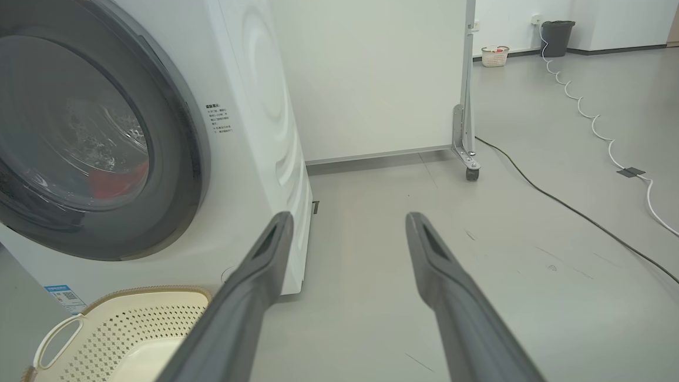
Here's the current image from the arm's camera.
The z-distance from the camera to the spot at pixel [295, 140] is 0.793 meters.
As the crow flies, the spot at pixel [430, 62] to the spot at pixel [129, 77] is 0.817 meters.
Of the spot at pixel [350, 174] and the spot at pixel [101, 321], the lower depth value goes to the spot at pixel [101, 321].
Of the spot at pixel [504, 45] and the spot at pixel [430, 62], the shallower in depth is the spot at pixel [430, 62].
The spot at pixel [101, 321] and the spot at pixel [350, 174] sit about 0.818 meters from each other.
